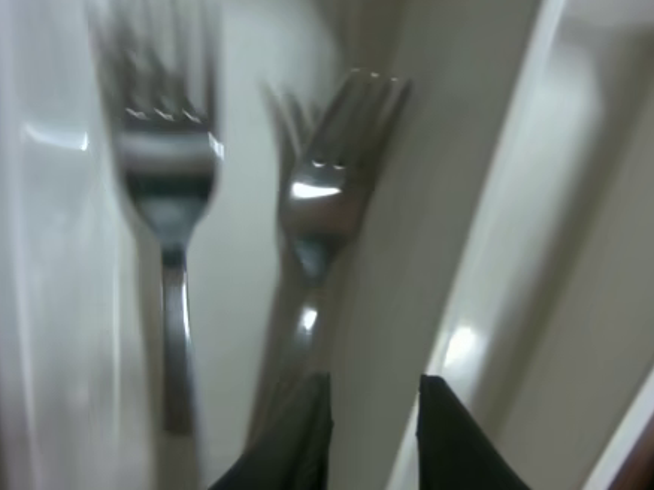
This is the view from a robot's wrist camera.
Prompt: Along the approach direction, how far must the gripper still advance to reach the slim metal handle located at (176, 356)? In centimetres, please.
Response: 5.9 centimetres

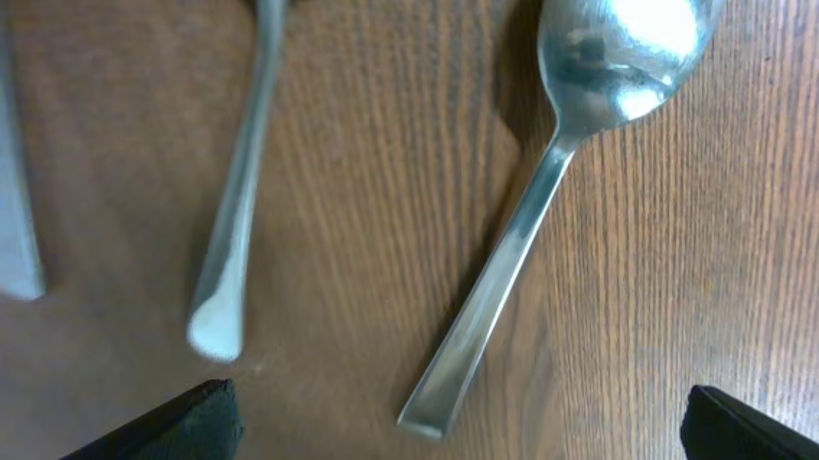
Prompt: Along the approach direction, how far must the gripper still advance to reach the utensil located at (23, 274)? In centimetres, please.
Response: 6.8 centimetres

